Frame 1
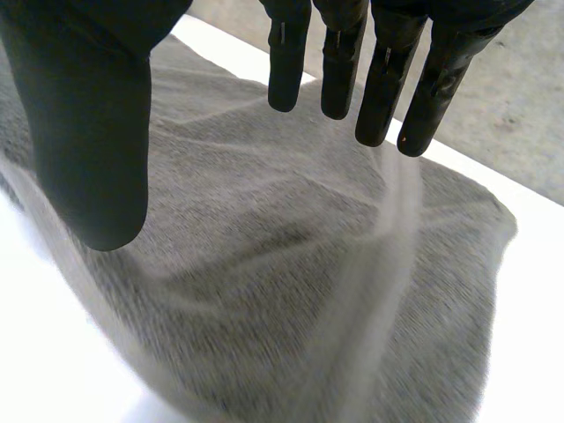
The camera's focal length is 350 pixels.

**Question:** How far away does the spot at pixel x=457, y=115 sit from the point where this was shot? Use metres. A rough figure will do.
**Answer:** Roughly 0.58 meters.

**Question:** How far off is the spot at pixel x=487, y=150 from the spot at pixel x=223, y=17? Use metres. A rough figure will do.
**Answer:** Roughly 0.64 meters.

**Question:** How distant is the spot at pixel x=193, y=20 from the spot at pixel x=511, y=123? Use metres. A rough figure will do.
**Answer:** Roughly 0.72 meters.

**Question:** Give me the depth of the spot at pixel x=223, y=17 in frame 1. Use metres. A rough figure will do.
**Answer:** Roughly 0.81 meters.

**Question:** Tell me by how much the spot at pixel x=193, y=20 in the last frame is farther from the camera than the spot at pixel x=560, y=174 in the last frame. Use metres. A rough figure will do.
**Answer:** Roughly 0.31 meters.

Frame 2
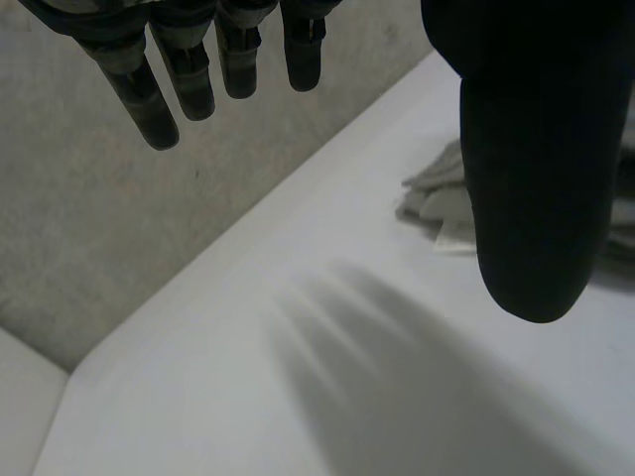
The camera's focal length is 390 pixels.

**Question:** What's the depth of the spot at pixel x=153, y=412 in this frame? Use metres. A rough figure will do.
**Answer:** Roughly 0.37 meters.

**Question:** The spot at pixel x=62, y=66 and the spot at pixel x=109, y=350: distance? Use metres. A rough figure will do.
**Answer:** Roughly 0.40 meters.

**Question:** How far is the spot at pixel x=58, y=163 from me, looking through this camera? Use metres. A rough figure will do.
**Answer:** Roughly 0.55 meters.

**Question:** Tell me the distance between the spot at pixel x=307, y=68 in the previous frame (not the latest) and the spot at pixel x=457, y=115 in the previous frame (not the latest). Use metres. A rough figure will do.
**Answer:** Roughly 0.31 meters.

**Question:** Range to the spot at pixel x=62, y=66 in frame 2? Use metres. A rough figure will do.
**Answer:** Roughly 0.53 meters.

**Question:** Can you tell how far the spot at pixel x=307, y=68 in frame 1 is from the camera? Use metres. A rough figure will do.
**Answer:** Roughly 0.72 meters.

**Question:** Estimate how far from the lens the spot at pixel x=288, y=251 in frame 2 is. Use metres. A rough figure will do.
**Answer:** Roughly 0.45 meters.

